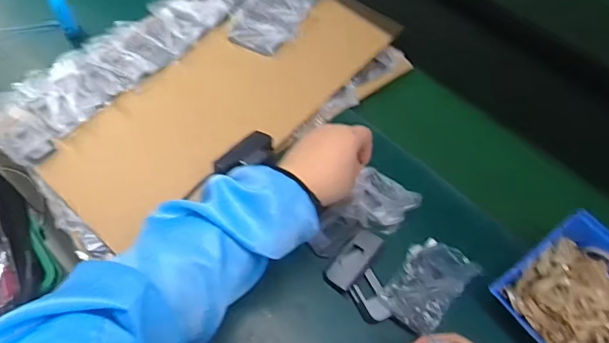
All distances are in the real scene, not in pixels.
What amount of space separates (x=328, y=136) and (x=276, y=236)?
0.402 ft

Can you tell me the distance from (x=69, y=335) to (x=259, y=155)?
230 mm

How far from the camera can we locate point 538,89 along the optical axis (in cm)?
75.0

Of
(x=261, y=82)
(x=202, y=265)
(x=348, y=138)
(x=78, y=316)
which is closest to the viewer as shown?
(x=78, y=316)

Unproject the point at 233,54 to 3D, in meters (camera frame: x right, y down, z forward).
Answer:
(-0.104, -0.168, 0.634)

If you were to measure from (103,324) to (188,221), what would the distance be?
0.389 ft

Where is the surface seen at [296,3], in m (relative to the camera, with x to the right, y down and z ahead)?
(-0.015, -0.252, 0.670)

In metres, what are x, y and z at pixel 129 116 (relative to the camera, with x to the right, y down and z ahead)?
(-0.236, -0.074, 0.578)

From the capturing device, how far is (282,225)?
1.339ft

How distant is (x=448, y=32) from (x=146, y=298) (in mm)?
736

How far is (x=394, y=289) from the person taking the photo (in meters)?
0.49

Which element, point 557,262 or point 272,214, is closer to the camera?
point 272,214

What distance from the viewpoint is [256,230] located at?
0.39m

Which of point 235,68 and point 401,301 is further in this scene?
point 235,68

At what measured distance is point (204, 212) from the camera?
1.294 feet

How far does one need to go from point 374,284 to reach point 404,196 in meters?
0.11

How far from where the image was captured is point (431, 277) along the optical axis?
1.614 feet

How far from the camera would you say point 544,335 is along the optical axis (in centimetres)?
47.0

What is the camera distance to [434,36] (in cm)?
87.6

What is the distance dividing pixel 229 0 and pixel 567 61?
50.4 cm

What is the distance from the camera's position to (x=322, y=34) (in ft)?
2.14

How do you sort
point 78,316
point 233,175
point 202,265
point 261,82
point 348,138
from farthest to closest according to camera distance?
point 261,82, point 348,138, point 233,175, point 202,265, point 78,316

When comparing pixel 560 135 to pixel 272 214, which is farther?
pixel 560 135
